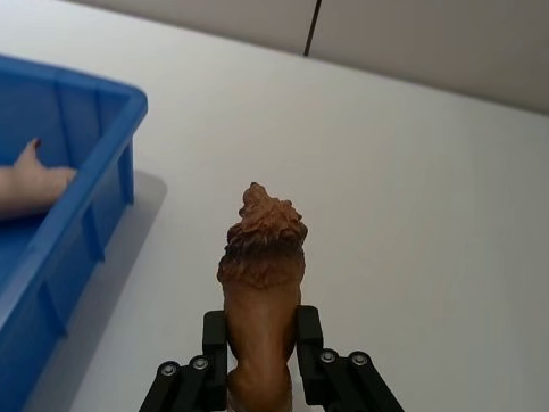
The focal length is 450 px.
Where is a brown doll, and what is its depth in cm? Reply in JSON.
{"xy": [261, 279], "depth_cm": 16.4}
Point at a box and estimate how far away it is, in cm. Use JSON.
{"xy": [104, 180], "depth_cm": 21.1}
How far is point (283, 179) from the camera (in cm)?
32.7
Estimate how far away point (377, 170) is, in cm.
34.8
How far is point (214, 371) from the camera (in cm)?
14.7
